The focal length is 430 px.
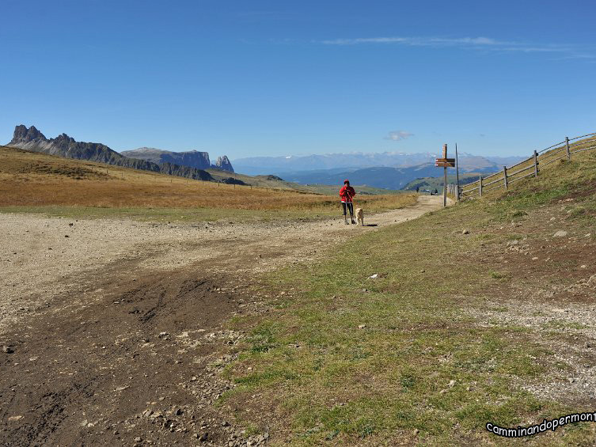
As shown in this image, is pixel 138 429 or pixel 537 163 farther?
pixel 537 163

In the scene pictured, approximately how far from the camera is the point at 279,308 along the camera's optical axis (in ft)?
37.8

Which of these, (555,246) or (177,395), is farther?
(555,246)

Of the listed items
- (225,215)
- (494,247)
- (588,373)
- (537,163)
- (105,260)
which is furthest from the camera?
(225,215)

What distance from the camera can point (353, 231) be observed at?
27.1 m

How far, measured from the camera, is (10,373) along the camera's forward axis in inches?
323

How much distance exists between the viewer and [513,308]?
957cm

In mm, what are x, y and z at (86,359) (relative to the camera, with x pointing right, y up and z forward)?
(-4332, -2792, 8808)

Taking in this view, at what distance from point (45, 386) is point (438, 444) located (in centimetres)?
673

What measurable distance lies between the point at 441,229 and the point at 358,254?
5614 millimetres

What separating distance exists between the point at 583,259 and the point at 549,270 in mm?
958

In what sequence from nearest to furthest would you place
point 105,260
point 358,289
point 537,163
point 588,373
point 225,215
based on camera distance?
point 588,373 → point 358,289 → point 105,260 → point 537,163 → point 225,215

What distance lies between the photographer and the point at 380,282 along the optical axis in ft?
43.8

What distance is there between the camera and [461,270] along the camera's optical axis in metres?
13.5

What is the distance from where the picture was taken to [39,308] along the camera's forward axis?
39.6 ft

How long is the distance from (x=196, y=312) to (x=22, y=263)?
10.6 m

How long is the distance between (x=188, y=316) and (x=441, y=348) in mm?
6520

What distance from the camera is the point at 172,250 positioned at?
70.6 ft

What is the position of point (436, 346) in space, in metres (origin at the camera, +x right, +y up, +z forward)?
(2.49, -2.21, 7.82)

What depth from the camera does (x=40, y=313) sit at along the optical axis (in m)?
11.6

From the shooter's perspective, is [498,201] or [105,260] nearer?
[105,260]

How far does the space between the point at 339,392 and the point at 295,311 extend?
453 centimetres

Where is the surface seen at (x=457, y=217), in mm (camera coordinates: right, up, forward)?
(9007, 308, 24469)
